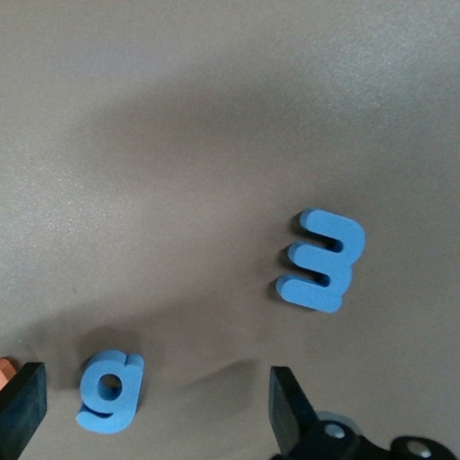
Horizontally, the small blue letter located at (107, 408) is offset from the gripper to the left.
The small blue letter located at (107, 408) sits 15.2 cm from the camera.
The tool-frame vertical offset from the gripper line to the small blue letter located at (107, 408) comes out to 0.4 cm down.
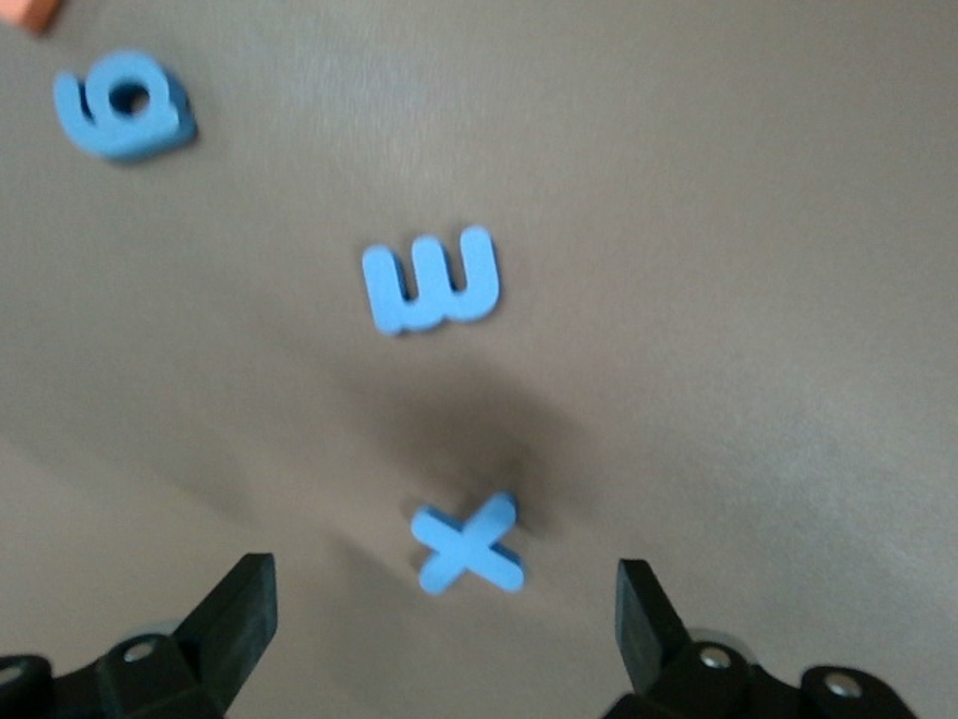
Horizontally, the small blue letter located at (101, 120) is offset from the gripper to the left.
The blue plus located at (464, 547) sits 17.3 cm from the camera.
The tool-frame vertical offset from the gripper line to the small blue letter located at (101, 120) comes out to 13.0 cm up.
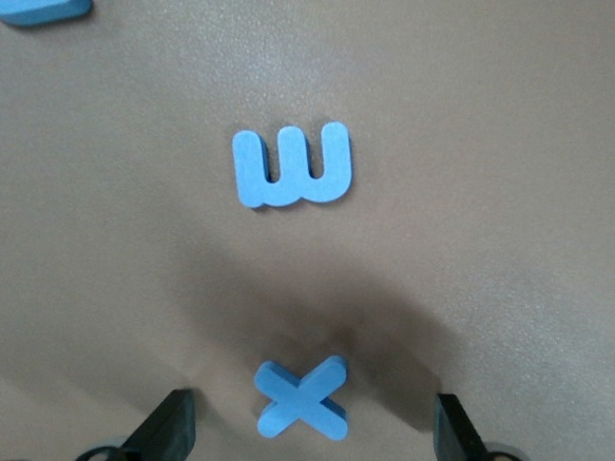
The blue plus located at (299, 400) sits 14.0 cm from the camera.
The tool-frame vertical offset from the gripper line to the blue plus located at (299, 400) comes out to 1.5 cm up.
